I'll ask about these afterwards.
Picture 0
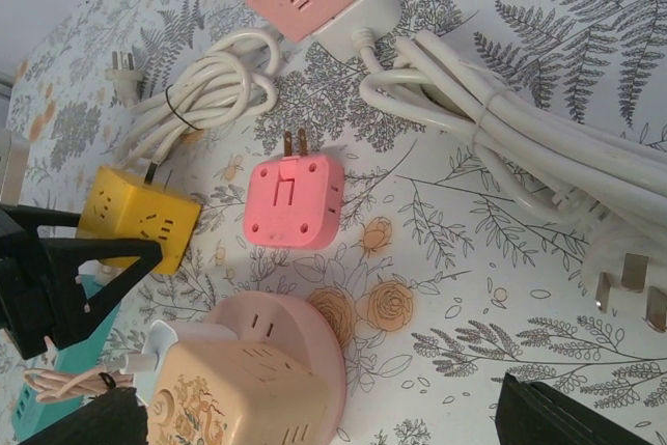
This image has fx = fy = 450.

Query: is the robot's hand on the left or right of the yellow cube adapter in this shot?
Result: Right.
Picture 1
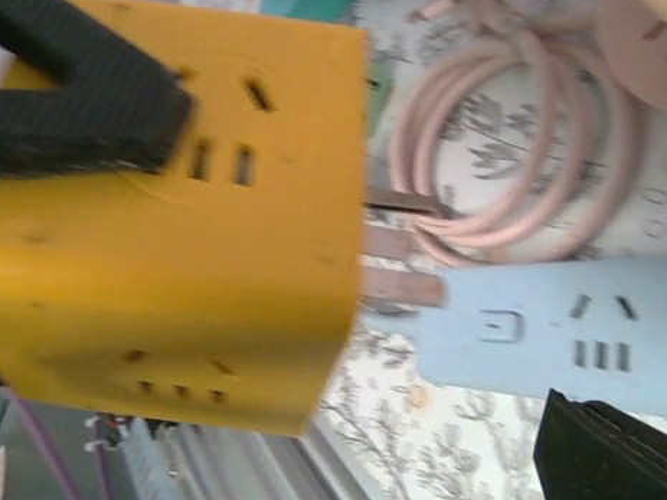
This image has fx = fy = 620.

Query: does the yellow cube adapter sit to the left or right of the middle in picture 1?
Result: Left.
